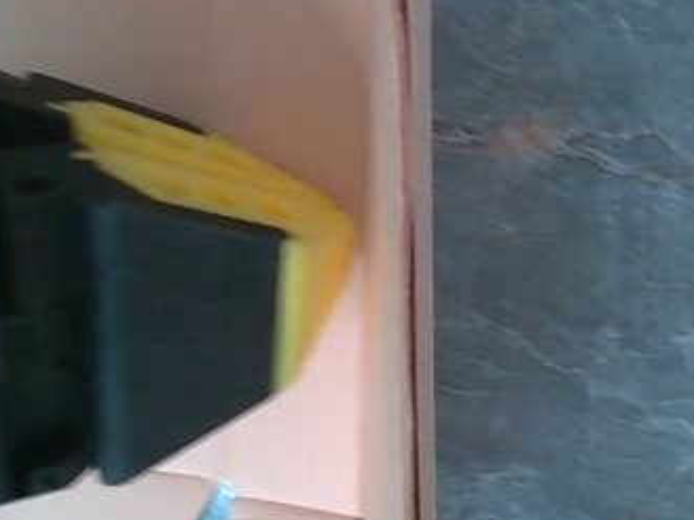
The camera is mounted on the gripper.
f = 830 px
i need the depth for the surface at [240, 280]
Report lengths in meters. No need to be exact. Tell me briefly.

Approximately 0.15 meters.

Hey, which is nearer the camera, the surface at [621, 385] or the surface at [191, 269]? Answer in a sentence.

The surface at [191, 269] sits closer.

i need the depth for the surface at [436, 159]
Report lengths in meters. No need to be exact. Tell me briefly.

About 0.20 meters from the camera.

